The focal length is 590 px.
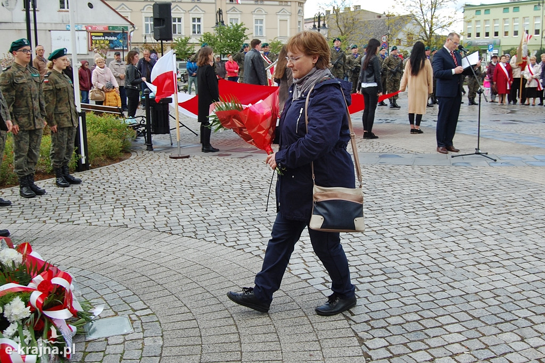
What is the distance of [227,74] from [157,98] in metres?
9.89

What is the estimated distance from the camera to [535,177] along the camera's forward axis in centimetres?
870

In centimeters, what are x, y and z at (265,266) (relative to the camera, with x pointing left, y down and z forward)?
(5, 60, 411)

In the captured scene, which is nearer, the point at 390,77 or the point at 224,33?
the point at 390,77

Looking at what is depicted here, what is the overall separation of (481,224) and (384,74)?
44.9ft

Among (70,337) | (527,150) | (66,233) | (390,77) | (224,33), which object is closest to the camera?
(70,337)

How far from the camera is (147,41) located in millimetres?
73500

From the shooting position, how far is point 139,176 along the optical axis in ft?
30.9

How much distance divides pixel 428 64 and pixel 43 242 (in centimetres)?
989

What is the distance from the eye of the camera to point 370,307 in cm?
428

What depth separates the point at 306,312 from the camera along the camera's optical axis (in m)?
4.20

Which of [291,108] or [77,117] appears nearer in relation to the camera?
[291,108]

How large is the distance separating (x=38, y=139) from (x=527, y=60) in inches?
776

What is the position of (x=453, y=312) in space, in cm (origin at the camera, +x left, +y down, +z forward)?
(-129, 93, 418)

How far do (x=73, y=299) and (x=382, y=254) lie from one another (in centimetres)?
285

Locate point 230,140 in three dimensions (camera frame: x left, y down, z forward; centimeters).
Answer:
(97, -94, 1348)

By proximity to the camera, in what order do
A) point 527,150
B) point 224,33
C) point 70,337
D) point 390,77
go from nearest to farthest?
point 70,337 < point 527,150 < point 390,77 < point 224,33

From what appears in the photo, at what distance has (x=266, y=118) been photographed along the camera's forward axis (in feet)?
12.9

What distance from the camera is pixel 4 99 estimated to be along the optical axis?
23.0 ft

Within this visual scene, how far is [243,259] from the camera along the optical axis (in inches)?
211

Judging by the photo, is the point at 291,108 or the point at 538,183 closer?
the point at 291,108

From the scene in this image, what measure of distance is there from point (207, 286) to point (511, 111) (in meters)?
17.4

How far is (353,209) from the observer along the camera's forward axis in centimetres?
387
